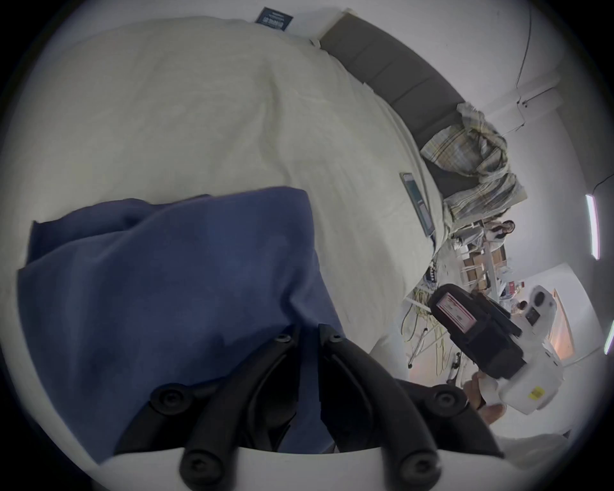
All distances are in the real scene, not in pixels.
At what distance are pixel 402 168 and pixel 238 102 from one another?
385 millimetres

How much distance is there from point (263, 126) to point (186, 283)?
18.1 centimetres

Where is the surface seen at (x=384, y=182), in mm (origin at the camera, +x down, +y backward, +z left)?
(-117, -303, -142)

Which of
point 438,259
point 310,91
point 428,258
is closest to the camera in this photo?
point 310,91

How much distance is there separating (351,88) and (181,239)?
0.600m

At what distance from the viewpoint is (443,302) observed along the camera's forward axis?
0.129 m

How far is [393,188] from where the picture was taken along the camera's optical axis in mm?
321

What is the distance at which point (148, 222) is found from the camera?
0.090 meters

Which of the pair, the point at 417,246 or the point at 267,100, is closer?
the point at 267,100

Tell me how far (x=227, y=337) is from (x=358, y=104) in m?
0.541

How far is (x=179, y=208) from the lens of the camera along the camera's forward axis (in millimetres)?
106

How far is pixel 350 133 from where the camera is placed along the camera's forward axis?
0.287m

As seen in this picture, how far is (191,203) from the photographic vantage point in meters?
0.112

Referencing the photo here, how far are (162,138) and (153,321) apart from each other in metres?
0.151

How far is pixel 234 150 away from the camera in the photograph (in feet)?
0.495

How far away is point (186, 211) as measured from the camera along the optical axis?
0.108m

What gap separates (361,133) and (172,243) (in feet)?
1.217

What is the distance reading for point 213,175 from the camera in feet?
0.439

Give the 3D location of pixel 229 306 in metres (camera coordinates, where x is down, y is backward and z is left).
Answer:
(0.042, -0.113, 0.053)

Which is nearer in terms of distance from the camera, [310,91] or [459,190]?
[310,91]

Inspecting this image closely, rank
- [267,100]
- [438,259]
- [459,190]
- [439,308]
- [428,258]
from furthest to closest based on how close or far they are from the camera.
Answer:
1. [438,259]
2. [459,190]
3. [428,258]
4. [267,100]
5. [439,308]

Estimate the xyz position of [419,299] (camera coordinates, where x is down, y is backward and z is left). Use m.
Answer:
(0.364, -1.067, -0.766)

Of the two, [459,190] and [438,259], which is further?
[438,259]
